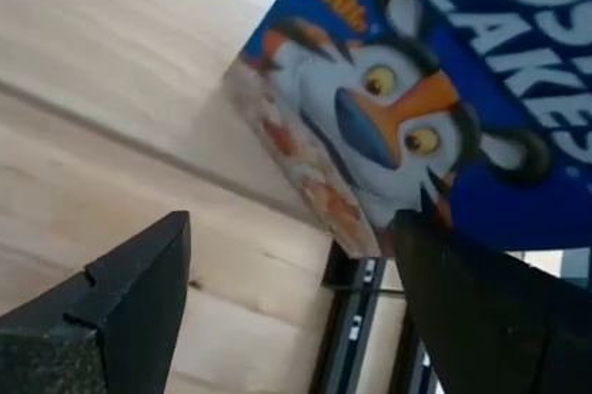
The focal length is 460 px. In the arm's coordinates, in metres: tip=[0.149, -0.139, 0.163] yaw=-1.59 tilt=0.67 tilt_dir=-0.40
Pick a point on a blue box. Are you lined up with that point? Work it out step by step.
Blue box: pixel (474, 49)
Going straight down, the gripper lands at: (185, 254)
Offset right in the picture ≈ 0.010 m
Offset up in the picture ≈ 0.024 m
Picture right, in the arm's axes = (cos(yaw), sin(yaw)) = (cos(-1.59), sin(-1.59)) = (-0.019, -1.000)
Picture up, in the arm's axes = (-sin(yaw), cos(yaw)) = (1.000, -0.019)
Move = offset right × picture right + offset up × picture up = 0.010 × (-0.019, -1.000) + 0.024 × (1.000, -0.019) = (0.024, -0.010) m
Goal = tip + move = (0.149, -0.139) + (0.024, -0.010) = (0.173, -0.149) m
Length of the move = √(0.024² + (-0.010)²) = 0.026 m
Lined up (within 0.02 m)? 0.026 ≥ 0.02, so no
